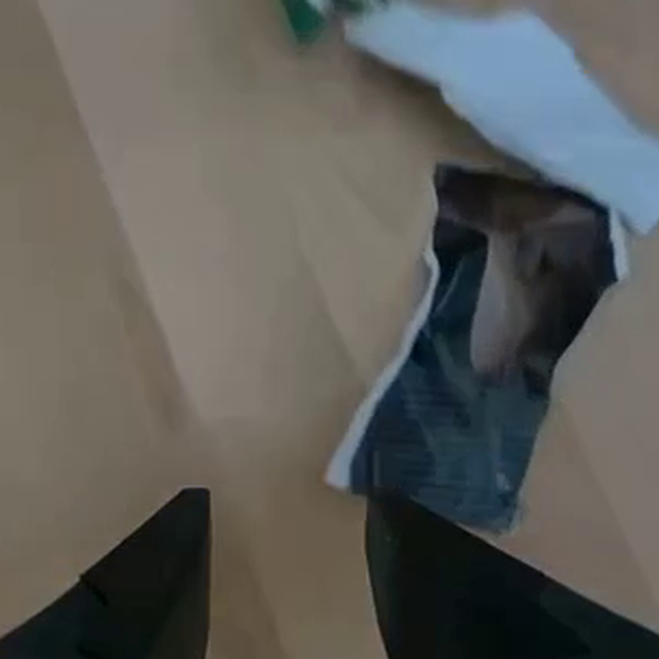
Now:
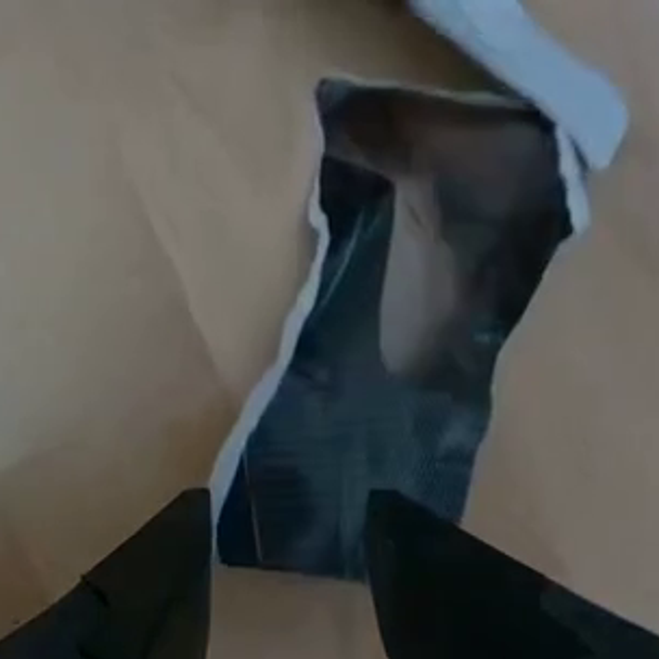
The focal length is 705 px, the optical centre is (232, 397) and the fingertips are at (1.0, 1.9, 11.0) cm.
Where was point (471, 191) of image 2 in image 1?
[544, 247]
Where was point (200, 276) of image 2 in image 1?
[344, 295]
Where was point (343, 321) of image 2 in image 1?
[445, 333]
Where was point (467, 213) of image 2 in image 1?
[540, 261]
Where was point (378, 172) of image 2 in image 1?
[475, 228]
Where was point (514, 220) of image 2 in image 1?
[574, 270]
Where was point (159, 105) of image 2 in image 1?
[319, 178]
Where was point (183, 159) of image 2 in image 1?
[335, 215]
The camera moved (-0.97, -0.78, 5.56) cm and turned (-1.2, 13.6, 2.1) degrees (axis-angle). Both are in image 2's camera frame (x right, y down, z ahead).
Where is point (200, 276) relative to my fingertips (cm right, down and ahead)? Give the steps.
Match in image 1: (344, 295)
Lens distortion: small
Corrected for the turn = (344, 295) rotated by (1.2, -13.6, -2.1) degrees = (172, 280)
Disparity in x = 172 − 200 = -28 px
Pixels from centre = 172 − 232 = -60 px
Depth = (focal length × move right − pixels from centre × move ahead) / disparity = (705 × (-0.97) − (-60) × 5.56) / (-28) = (-683.85 − (-333.6)) / (-28) = -350.25 / (-28) = 12.5 cm
Right of the camera = (x − centre x) × depth / focal length = (200 − 232) × 12.5 / 705 = -0.6 cm
Down from the camera = (y − centre y) × depth / focal length = (276 − 397) × 12.5 / 705 = -2.1 cm
Offset = (right, down, depth) − fingertips = (-0.6, -2.1, 12.5) − (1.0, 1.9, 11.0) = (-1.6, -4.0, 1.5) cm
Between the fingers? no
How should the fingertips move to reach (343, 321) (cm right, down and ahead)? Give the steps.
Match in image 1: (445, 333)
Lens distortion: small
Corrected for the turn = (445, 333) rotated by (1.2, -13.6, -2.1) degrees = (269, 316)
Disparity in x = 269 − 343 = -74 px
Pixels from centre = 269 − 232 = 37 px
Depth = (focal length × move right − pixels from centre × move ahead) / disparity = (705 × (-0.97) − 37 × 5.56) / (-74) = (-683.85 − 205.72) / (-74) = -889.57 / (-74) = 12.0 cm
Right of the camera = (x − centre x) × depth / focal length = (343 − 232) × 12.0 / 705 = 1.9 cm
Down from the camera = (y − centre y) × depth / focal length = (321 − 397) × 12.0 / 705 = -1.3 cm
Offset = (right, down, depth) − fingertips = (1.9, -1.3, 12.0) − (1.0, 1.9, 11.0) = (0.9, -3.2, 1.0) cm
Between the fingers? no
